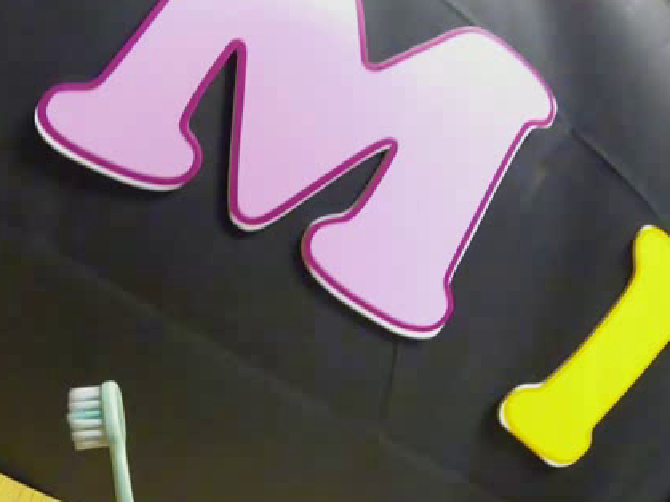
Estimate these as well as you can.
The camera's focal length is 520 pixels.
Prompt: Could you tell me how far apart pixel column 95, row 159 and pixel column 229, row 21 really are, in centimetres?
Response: 15.0 centimetres

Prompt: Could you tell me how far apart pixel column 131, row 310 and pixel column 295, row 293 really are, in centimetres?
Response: 12.4 centimetres

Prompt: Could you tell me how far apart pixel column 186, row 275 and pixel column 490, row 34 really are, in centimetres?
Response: 35.2 centimetres

